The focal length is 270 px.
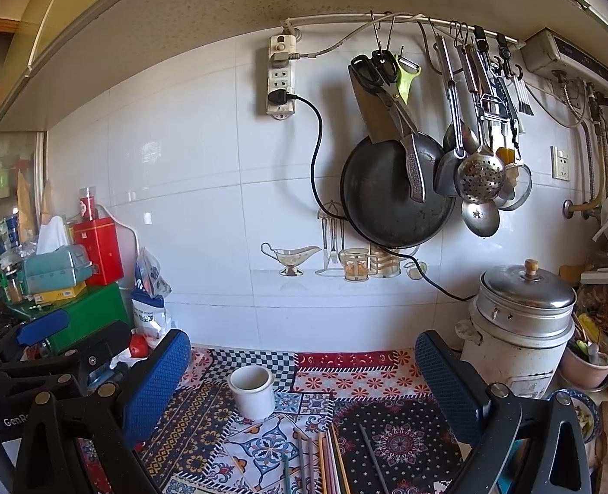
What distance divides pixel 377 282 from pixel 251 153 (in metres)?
0.401

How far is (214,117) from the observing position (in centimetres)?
54.5

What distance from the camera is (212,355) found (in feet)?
2.214

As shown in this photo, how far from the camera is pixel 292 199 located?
567mm

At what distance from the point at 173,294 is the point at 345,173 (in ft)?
1.794

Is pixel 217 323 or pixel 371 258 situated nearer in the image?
pixel 371 258

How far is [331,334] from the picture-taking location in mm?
627

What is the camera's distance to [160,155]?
0.583 m

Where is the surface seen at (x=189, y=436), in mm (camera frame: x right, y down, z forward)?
(-234, 383, 404)

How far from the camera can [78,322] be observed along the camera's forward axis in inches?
18.54

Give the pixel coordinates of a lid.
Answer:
[528,285]

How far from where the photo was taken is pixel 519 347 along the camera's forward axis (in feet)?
1.046

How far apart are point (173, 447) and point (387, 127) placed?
2.419 ft

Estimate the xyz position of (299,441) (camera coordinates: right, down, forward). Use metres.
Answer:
(-0.007, 0.365, 0.404)

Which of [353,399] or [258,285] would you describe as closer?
[353,399]

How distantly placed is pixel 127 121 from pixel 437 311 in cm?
96.9

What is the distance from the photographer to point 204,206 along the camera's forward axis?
23.53 inches

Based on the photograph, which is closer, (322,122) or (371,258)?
(322,122)
